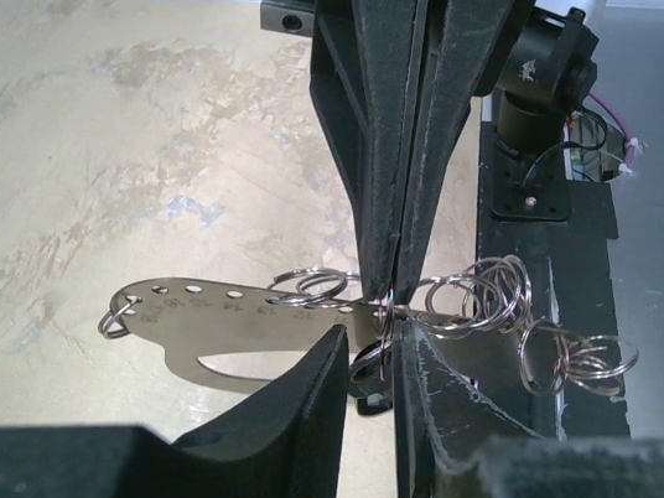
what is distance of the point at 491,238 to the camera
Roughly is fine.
18 in
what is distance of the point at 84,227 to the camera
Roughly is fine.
21 in
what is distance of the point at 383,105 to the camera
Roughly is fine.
5 in
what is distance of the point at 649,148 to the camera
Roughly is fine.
19 in
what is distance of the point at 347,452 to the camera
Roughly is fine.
15 in
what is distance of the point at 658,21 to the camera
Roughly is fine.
24 in
